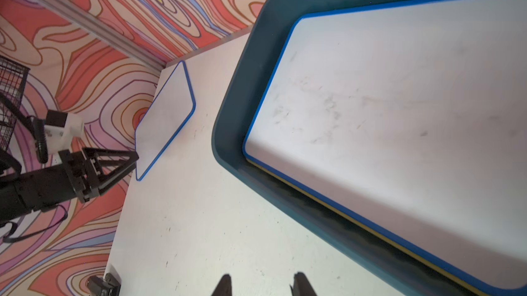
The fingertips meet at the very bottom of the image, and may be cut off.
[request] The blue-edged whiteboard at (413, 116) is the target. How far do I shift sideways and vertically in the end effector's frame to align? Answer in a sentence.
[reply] Move the gripper 13 cm to the right and 4 cm up.
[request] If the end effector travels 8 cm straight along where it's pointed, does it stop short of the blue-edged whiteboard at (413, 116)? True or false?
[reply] true
